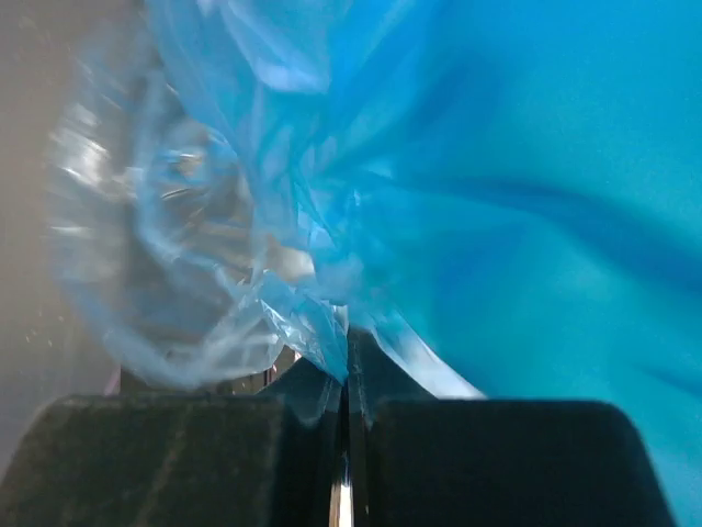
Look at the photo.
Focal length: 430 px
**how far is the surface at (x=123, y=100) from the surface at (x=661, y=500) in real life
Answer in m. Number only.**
0.424

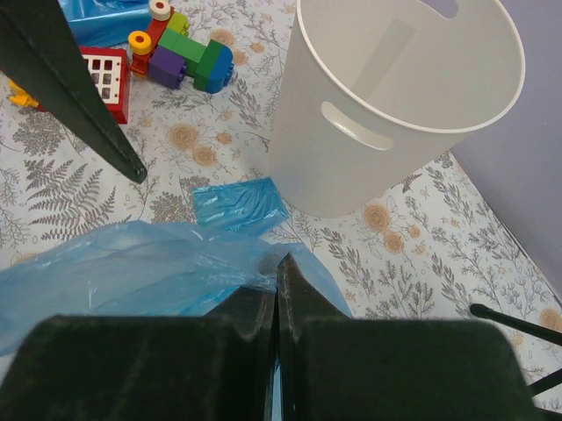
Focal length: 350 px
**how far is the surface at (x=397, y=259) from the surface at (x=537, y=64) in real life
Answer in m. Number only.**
0.290

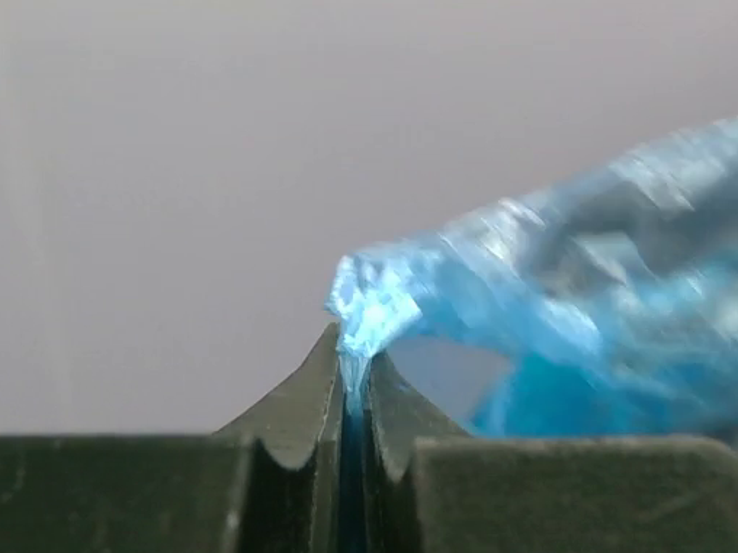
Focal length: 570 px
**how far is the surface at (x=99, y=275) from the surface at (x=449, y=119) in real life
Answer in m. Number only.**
0.272

